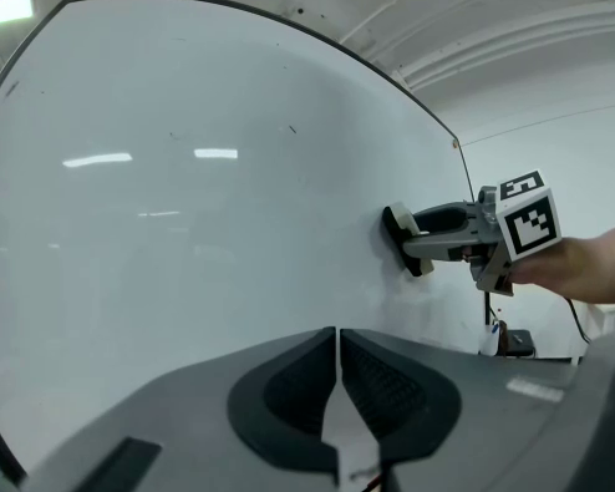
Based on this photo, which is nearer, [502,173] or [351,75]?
[351,75]

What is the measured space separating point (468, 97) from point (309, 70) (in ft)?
7.530

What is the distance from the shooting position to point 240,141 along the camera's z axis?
0.177 meters

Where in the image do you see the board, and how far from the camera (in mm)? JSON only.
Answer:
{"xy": [156, 207], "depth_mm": 138}

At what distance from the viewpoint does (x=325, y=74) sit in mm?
247

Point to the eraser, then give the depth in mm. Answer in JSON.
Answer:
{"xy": [400, 237], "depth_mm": 237}

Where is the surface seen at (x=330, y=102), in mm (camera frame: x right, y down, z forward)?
(30, -220, 243)

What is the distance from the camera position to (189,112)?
0.498 feet

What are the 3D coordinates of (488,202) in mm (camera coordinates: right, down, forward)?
(224, -53, 168)

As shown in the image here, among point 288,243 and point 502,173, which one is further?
point 502,173

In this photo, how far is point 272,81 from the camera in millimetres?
198

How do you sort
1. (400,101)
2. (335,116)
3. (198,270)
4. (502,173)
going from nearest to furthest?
(198,270) < (335,116) < (400,101) < (502,173)

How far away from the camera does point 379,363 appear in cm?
6.8

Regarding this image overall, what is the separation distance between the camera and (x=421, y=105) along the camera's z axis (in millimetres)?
439

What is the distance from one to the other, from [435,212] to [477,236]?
0.089 meters

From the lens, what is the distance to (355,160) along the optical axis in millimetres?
254

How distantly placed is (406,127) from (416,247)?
0.323 metres

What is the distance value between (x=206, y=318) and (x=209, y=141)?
16.3 cm

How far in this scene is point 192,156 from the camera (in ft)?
0.504
